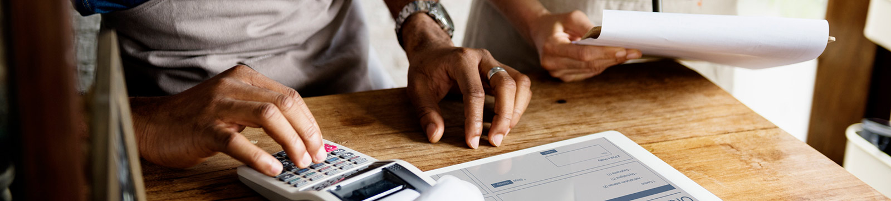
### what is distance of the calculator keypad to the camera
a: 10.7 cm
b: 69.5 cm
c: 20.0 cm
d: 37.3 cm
b

